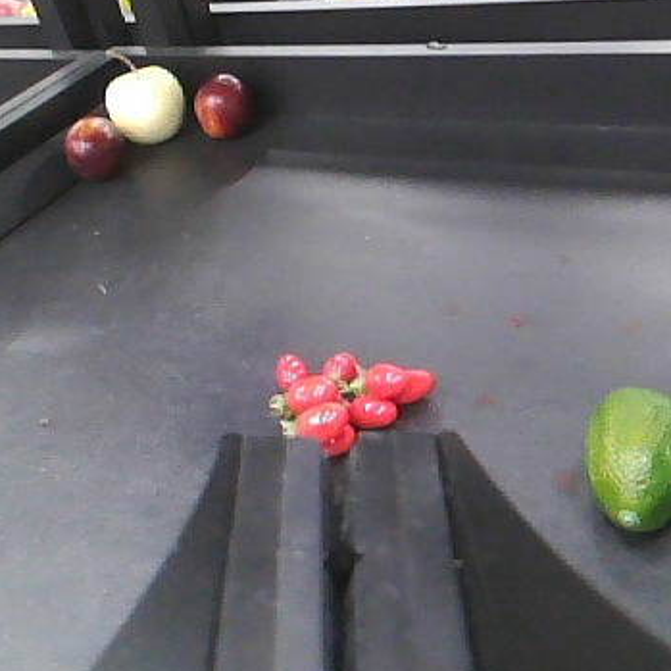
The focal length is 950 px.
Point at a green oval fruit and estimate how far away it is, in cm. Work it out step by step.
Position in the image: (639, 425)
Edge pixels: (638, 389), (638, 531)
Size in the image = 531 - 389 = 142 px
Physical size ≈ 7.3 cm
Distance from the camera = focal length * physical size / size in the image = 950 * 7.3 / 142 = 48.8 cm
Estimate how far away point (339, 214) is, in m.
0.814
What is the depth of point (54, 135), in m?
1.002
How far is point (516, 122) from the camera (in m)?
0.883
